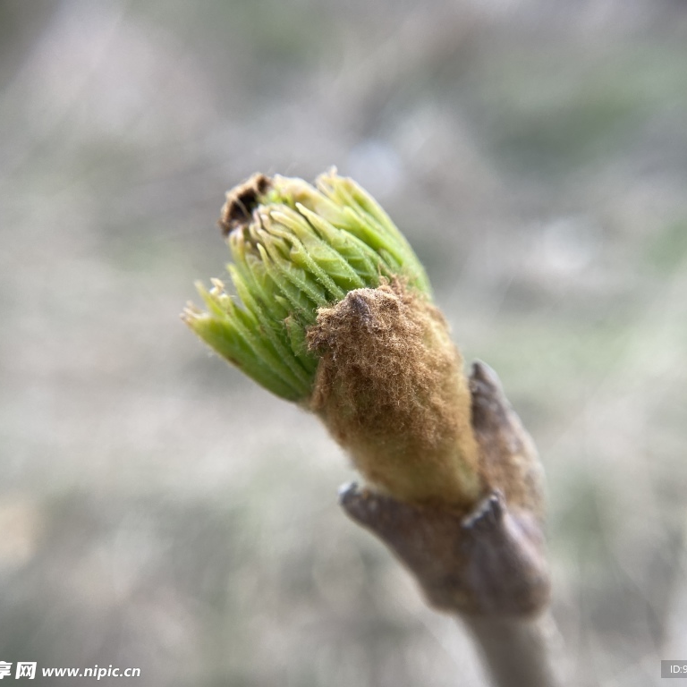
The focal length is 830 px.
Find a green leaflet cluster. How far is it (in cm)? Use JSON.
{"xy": [295, 273], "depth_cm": 4.0}
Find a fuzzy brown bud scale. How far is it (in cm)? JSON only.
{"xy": [397, 394], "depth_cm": 4.2}
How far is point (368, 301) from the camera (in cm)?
4.0
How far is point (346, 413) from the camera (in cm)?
4.3
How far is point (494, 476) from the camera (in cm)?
5.0
